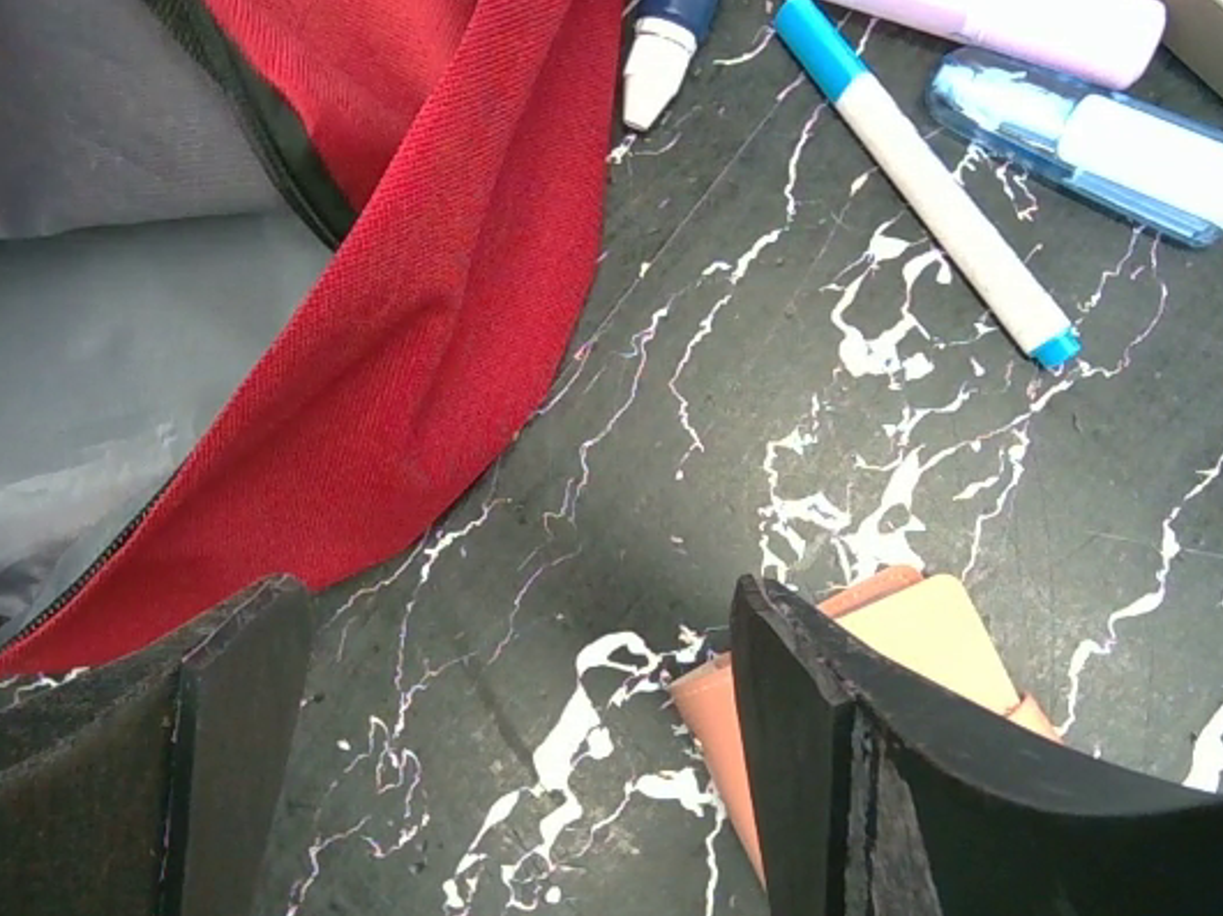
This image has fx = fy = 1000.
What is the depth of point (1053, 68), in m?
0.26
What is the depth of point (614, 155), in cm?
28.7
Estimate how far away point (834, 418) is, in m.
0.27
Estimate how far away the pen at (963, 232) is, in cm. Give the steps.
True span ≈ 12.3 cm
Edge pixels: (782, 6), (1066, 361)
Span in the image = √((1066 - 782)² + (361 - 6)²) = 455 px
Distance from the camera = focal length · true span / span in the image = 1000 · 12.3 / 455 = 27.0 cm
